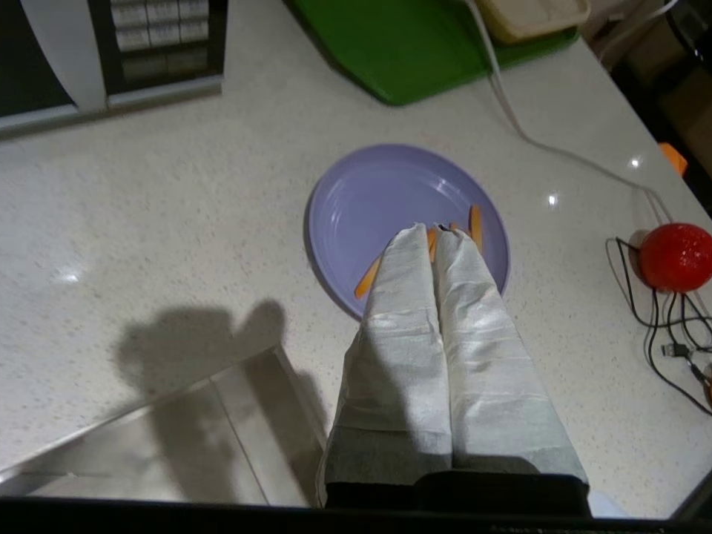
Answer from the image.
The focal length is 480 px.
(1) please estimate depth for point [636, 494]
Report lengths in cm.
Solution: approximately 45 cm
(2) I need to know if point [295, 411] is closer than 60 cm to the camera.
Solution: yes
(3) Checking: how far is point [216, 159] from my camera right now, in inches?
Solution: approximately 18 in
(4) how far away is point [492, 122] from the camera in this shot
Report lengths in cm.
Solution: approximately 59 cm
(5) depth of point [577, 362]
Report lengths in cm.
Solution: approximately 49 cm
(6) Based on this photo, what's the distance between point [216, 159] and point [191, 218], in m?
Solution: approximately 0.07 m
